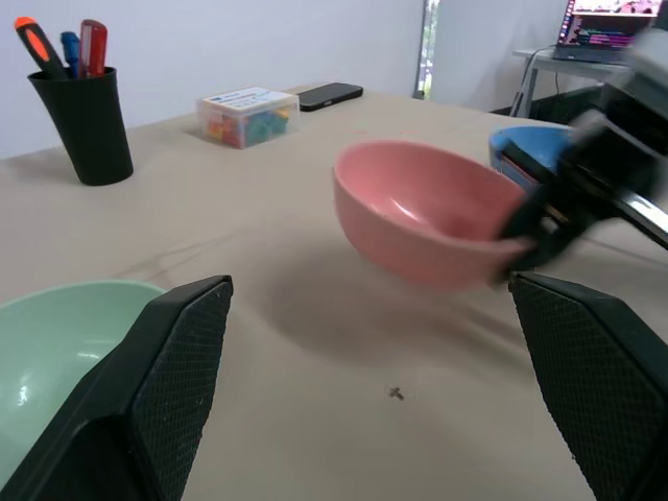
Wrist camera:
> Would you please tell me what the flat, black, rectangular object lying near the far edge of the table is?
It looks like a smartphone.
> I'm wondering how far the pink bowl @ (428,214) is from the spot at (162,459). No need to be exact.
29 centimetres.
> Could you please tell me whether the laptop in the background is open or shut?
Open
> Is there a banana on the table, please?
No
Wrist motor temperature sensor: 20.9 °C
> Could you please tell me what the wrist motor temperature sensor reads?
20.9 °C
